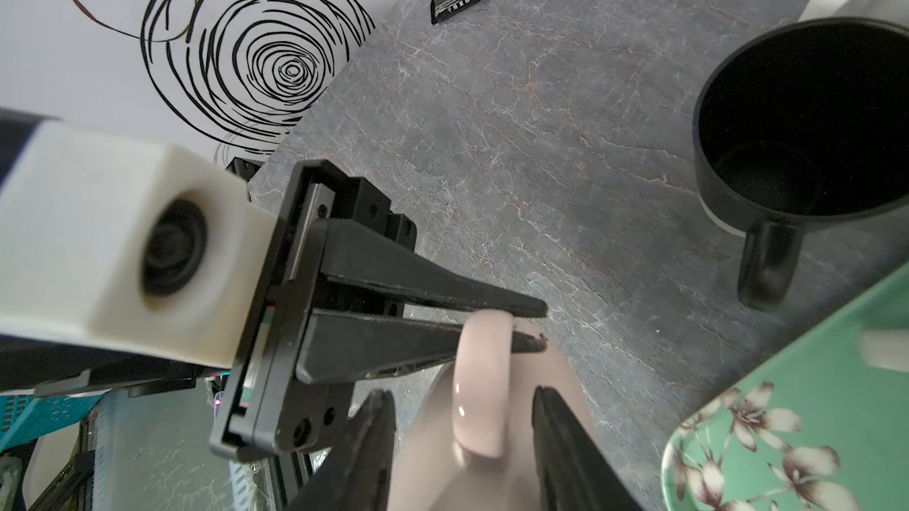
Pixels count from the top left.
(1) Swinging the camera to the right, is the handle located at (773, 241) lost from view earlier or later than the middle of the current shot? Return JSON.
Solution: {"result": "later"}
(2) If the gripper's lateral error is its position minus the mug located at (827, 113)'s, with rightward positive in the camera view, is that error positive or negative? Return JSON.
Solution: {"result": "negative"}
(3) After a quarter turn to the left, which edge would the green flowered tray located at (831, 436) be closer to, the bottom or top? Return JSON.
Solution: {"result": "top"}
